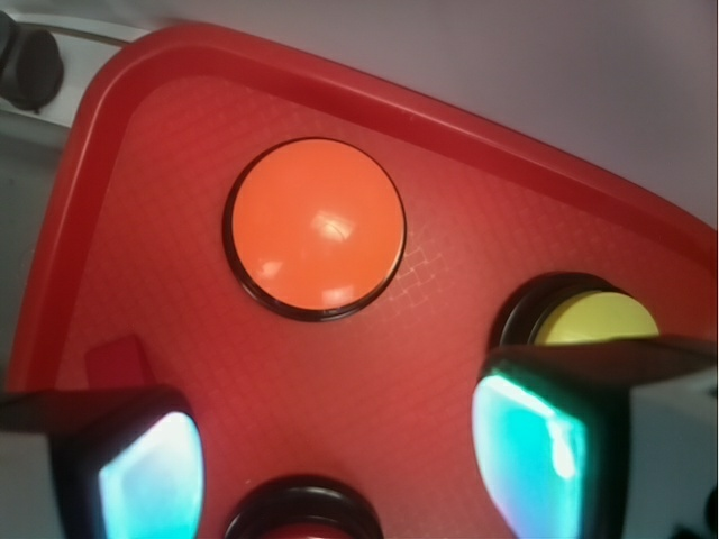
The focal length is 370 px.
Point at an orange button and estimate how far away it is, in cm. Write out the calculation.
Location: (316, 229)
Edges: (235, 197), (401, 253)
Apparent span = sqrt((401 - 235)**2 + (253 - 197)**2) = 175 px
True span ~ 7.3 cm
Depth = focal length * true span / apparent span = 370 * 7.3 / 175 = 15.4 cm
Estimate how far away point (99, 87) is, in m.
0.163
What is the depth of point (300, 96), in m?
0.180
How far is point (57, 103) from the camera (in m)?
0.179
